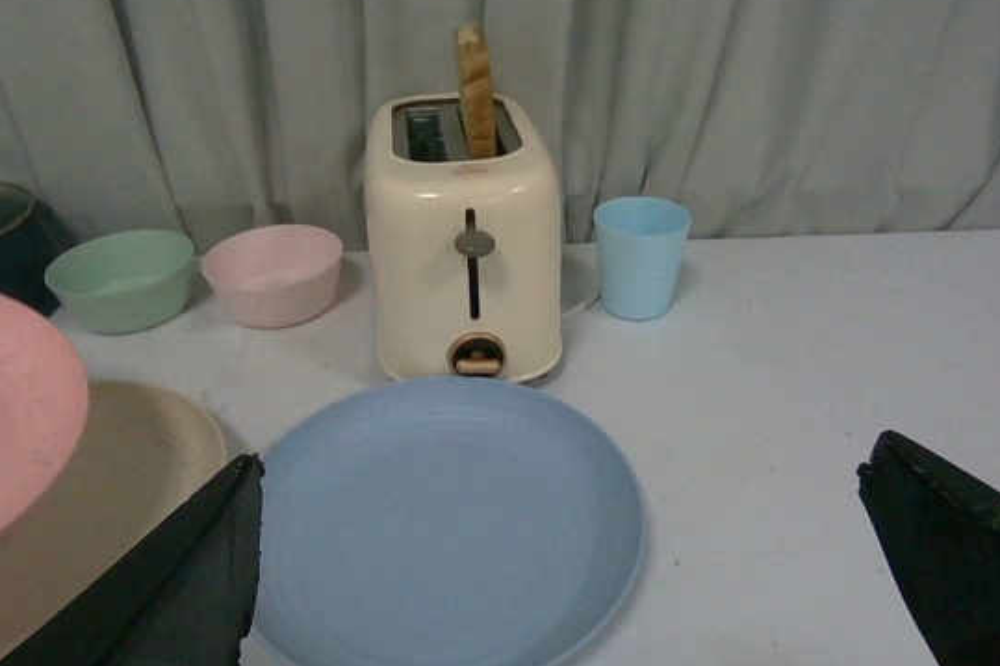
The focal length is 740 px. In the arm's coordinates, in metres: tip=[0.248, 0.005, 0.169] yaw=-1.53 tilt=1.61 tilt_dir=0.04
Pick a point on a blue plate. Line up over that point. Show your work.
Blue plate: at (446, 527)
Where the gripper would land: below the picture
Offset right in the picture ~ -0.032 m
Offset up in the picture ~ 0.236 m
Picture right, in the arm's axes = (cos(yaw), sin(yaw)) = (cos(-1.53), sin(-1.53)) = (0.041, -0.999)
Picture up, in the arm's axes = (-sin(yaw), cos(yaw)) = (0.999, 0.041)
Move = offset right * picture right + offset up * picture up = -0.032 * (0.041, -0.999) + 0.236 * (0.999, 0.041) = (0.234, 0.042) m
New position = tip + move = (0.248, 0.005) + (0.234, 0.042) = (0.482, 0.047) m
Length of the move = sqrt(0.234**2 + 0.042**2) = 0.238 m
Lined up before moving (within 0.02 m)? 0.238 >= 0.02, so no
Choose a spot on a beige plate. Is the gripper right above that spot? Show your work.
Beige plate: at (123, 479)
Where the gripper would land: below the picture
Offset right in the picture ~ -0.238 m
Offset up in the picture ~ 0.277 m
Picture right, in the arm's axes = (cos(yaw), sin(yaw)) = (cos(-1.53), sin(-1.53)) = (0.041, -0.999)
Picture up, in the arm's axes = (-sin(yaw), cos(yaw)) = (0.999, 0.041)
Move = offset right * picture right + offset up * picture up = -0.238 * (0.041, -0.999) + 0.277 * (0.999, 0.041) = (0.267, 0.249) m
New position = tip + move = (0.248, 0.005) + (0.267, 0.249) = (0.515, 0.254) m
Length of the move = sqrt(0.267**2 + 0.249**2) = 0.365 m
Lined up (within 0.02 m)? 0.365 >= 0.02, so no
